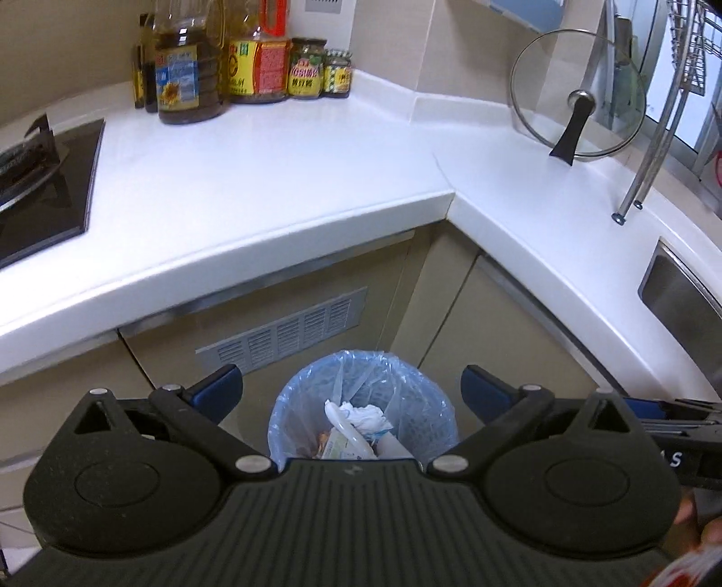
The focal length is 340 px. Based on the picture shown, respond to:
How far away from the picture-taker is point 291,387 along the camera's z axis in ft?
1.410

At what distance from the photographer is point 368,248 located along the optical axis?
0.382 meters

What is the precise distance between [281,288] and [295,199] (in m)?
0.094

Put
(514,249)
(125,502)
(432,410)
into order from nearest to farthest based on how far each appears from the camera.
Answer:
1. (125,502)
2. (514,249)
3. (432,410)

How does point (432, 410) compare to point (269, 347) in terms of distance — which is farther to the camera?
point (432, 410)

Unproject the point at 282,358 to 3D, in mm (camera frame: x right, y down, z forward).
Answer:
(-93, 96, 434)

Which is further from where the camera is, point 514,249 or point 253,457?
point 514,249

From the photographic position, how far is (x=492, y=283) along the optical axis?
38.9cm

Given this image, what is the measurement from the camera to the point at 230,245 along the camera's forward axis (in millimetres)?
248

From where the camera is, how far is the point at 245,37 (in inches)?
16.90

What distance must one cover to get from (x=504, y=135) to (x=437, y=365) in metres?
0.509

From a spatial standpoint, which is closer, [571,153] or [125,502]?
[125,502]

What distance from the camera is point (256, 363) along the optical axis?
40.8 cm

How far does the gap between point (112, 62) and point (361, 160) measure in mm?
583

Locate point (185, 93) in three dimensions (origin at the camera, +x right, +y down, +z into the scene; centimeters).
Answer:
(-24.6, -28.4, 39.3)

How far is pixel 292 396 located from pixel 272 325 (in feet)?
0.379

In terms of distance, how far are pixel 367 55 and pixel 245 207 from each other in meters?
0.493

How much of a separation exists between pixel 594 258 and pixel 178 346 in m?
0.481

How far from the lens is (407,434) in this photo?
1.623ft

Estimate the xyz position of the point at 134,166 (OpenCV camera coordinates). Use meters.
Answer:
(-0.265, -0.145, 0.328)

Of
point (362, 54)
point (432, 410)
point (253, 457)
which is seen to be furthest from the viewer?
point (362, 54)

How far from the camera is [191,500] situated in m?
0.046

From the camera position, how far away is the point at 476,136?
0.563 meters
